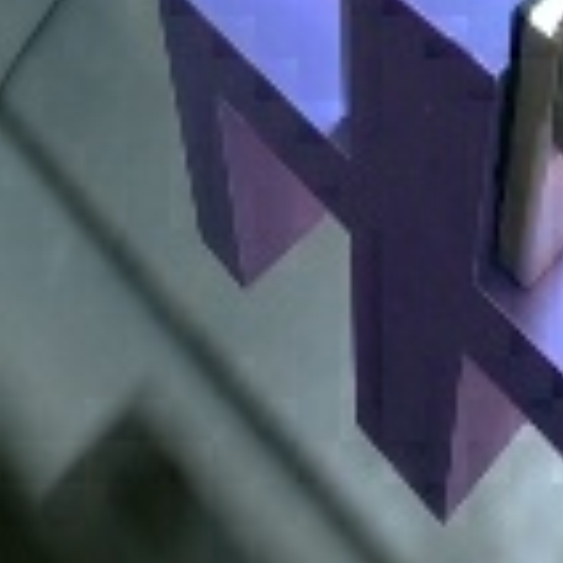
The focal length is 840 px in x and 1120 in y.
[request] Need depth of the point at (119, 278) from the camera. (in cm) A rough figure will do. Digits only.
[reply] 46
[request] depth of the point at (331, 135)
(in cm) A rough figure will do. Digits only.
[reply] 16
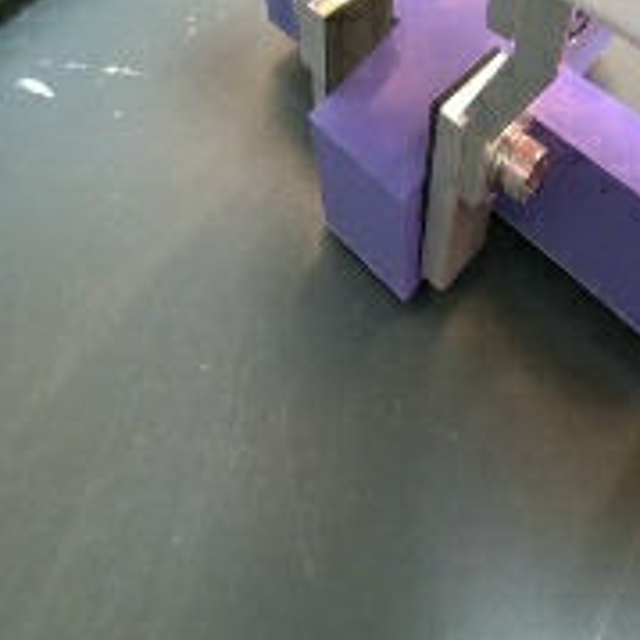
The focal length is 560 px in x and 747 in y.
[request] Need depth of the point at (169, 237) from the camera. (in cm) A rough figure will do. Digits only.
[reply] 17
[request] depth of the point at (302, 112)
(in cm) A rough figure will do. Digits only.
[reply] 19
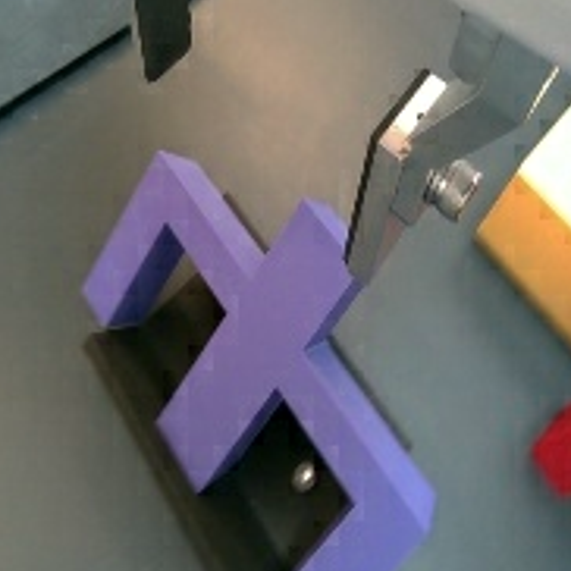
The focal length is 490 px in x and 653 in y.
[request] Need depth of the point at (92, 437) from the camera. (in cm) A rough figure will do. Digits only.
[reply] 24
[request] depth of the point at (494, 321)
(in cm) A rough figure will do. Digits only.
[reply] 29
